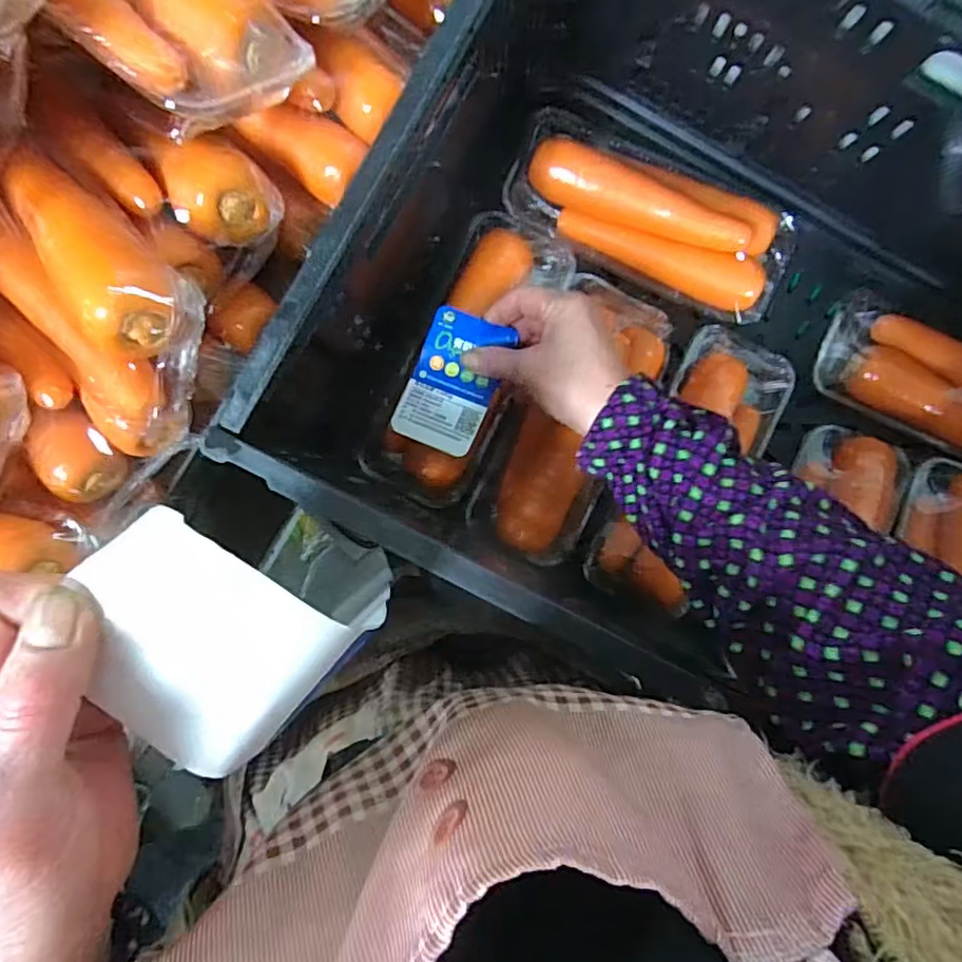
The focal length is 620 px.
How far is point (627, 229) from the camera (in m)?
0.47
